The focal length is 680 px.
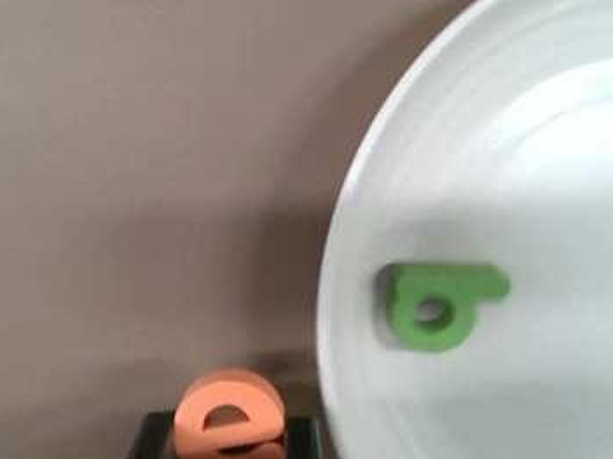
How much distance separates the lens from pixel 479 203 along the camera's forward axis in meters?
0.191

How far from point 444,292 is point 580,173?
0.173ft

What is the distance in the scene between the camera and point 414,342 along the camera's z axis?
18.8 cm

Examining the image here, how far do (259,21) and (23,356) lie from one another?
0.112m

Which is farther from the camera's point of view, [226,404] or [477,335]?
[477,335]

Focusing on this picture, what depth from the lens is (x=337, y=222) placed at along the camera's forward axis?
0.601ft

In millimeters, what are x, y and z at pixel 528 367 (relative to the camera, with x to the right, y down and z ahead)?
(64, 40, 200)

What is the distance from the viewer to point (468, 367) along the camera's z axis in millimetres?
197

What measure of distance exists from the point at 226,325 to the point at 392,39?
9.2 cm

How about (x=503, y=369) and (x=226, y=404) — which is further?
(x=503, y=369)

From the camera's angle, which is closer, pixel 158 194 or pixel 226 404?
pixel 226 404

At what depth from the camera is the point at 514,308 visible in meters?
0.197

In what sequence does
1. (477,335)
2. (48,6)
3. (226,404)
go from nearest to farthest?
(226,404) < (48,6) < (477,335)

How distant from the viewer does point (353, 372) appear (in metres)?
0.191

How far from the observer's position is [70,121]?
0.177 meters

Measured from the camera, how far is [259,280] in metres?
0.189

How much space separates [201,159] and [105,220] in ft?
0.101

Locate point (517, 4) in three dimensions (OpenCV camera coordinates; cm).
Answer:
(5.4, -5.8, 17.4)

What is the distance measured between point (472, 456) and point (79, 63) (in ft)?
0.514

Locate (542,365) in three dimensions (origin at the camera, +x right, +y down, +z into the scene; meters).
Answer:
(0.068, 0.040, 0.200)

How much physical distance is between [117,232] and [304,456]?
3.17 inches

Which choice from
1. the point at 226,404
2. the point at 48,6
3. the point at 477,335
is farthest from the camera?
the point at 477,335

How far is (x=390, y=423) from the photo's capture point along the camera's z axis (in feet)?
0.640
